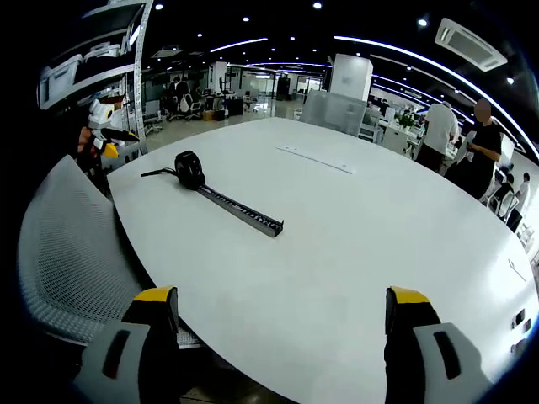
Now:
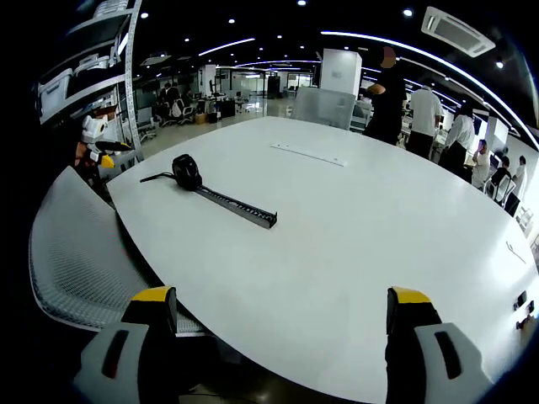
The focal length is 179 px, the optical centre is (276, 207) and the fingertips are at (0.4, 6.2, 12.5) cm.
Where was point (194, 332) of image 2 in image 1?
[189, 344]
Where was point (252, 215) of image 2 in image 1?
[256, 222]
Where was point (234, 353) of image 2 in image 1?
[228, 365]
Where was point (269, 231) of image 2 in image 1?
[274, 239]
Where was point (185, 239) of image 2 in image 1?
[184, 242]
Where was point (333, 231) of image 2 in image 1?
[340, 241]
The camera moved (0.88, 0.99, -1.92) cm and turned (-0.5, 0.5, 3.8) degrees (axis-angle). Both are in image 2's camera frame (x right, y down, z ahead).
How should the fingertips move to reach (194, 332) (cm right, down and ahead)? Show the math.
In image 1: (189, 344)
Lens distortion: too large to triangulate
Depth by eye ≈ 17.6 cm
Right of the camera ≈ -10.9 cm
Down from the camera ≈ 16.8 cm
Offset = (right, down, depth) − fingertips = (-10.9, 16.8, 17.6) − (0.4, 6.2, 12.5) = (-11.3, 10.6, 5.1) cm
If I closed now, would that point be between the fingertips? no
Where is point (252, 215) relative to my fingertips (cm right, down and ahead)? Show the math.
In image 1: (256, 222)
Lens distortion: small
With the camera's turn undone = (256, 222) rotated by (0.5, -0.5, -3.8) degrees = (255, 222)
Parallax in y = 222 − 215 = 7 px, too small to triangulate
Depth by eye ≈ 34.8 cm
Right of the camera = (x − centre x) × depth ÷ focal length = (252 − 276) × 34.8 ÷ 179 = -4.7 cm
Down from the camera = (y − centre y) × depth ÷ focal length = (215 − 207) × 34.8 ÷ 179 = 1.6 cm
Offset = (right, down, depth) − fingertips = (-4.7, 1.6, 34.8) − (0.4, 6.2, 12.5) = (-5.1, -4.6, 22.3) cm
If I closed now, would that point be between the fingertips? no
